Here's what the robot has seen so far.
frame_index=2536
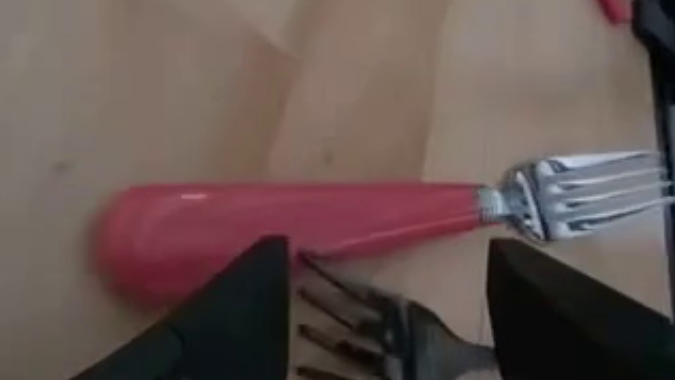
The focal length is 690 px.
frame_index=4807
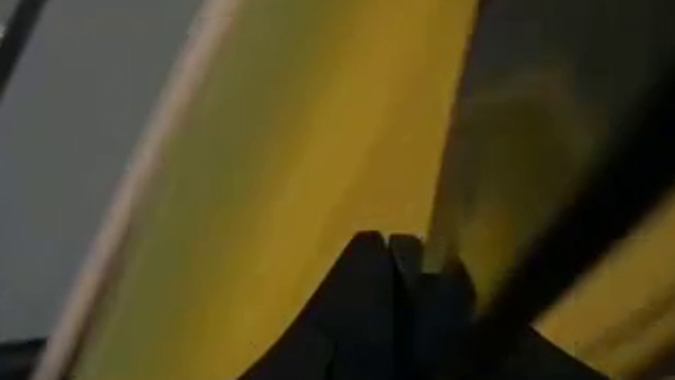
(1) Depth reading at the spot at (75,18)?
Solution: ~131.6 centimeters
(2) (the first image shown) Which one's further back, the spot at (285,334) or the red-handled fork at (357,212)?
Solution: the red-handled fork at (357,212)
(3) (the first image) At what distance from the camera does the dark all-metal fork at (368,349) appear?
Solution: ~15.1 centimeters
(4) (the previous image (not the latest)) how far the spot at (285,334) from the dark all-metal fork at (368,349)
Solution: ~6.1 centimeters
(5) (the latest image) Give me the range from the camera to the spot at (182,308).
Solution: ~23.0 centimeters
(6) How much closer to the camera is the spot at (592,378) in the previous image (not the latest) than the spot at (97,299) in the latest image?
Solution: 12.8 centimeters
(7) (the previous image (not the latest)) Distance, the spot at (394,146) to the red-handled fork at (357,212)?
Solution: ~3.3 centimeters
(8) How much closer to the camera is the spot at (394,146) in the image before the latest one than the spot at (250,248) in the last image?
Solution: 5.5 centimeters
